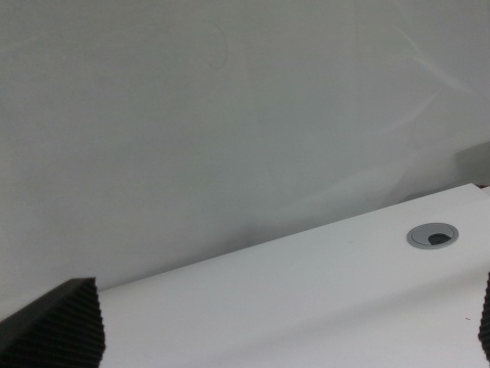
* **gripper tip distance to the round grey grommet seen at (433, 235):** 17.0 inches
